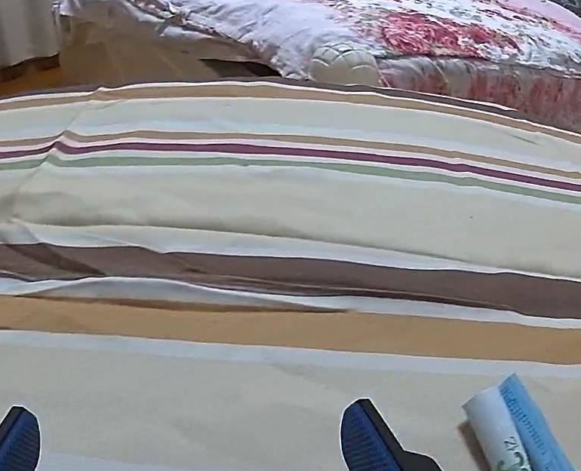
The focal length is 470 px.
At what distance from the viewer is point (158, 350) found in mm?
184

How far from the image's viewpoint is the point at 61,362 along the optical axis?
0.171 m

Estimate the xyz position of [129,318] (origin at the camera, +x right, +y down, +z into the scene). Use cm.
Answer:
(-7.1, 3.7, 19.5)

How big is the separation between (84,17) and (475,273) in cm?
162.0

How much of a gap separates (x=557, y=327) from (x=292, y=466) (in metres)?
0.166

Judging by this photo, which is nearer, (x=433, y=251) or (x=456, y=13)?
(x=433, y=251)

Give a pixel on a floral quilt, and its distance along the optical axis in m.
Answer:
[372,13], 0.747 m

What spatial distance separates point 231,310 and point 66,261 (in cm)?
9.1

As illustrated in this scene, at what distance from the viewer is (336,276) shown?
0.760ft

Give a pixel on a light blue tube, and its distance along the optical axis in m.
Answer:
(542, 450), 0.156 m

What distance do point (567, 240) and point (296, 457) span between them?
0.249m

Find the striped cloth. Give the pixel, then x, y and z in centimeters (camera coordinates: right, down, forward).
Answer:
(183, 314), at (-4.7, 3.5, 20.0)

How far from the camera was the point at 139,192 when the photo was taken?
0.272 metres

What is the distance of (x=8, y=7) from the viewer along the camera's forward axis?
204.9cm

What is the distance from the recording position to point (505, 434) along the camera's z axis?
0.509ft

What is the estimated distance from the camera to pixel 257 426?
0.534 feet

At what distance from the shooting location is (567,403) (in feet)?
0.602

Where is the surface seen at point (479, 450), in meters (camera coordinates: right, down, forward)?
(0.081, 0.082, 0.163)

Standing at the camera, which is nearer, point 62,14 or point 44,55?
point 62,14

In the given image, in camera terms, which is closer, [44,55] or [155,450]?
[155,450]
